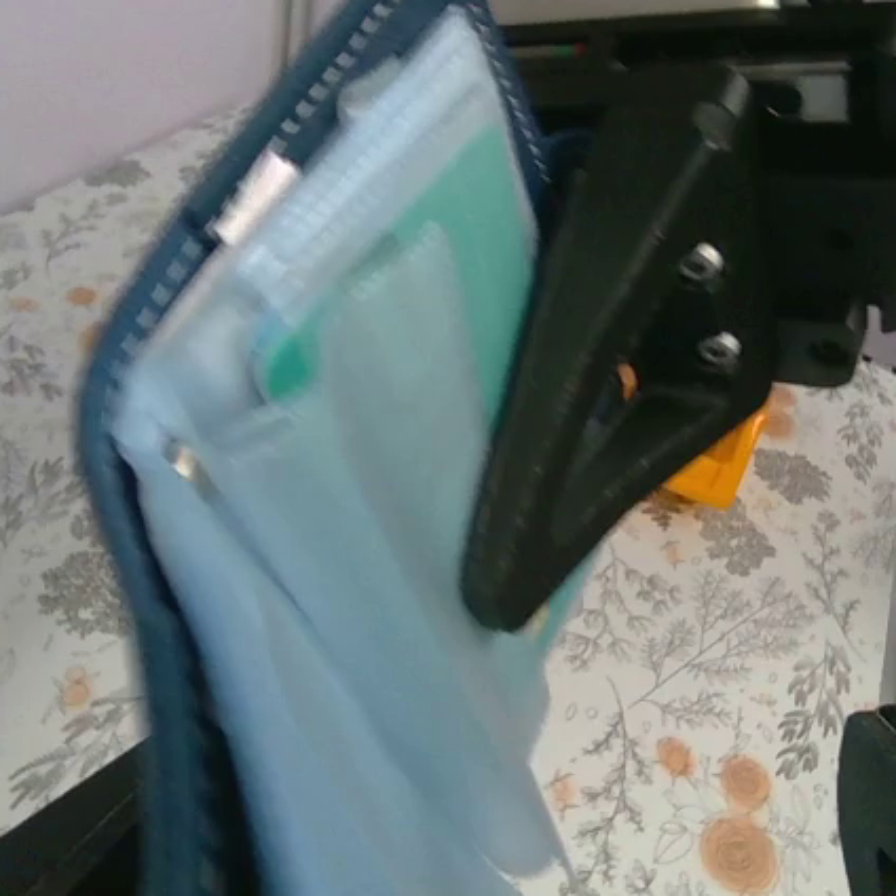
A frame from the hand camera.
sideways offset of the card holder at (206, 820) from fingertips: 0.030 m left
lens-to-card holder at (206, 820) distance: 0.078 m
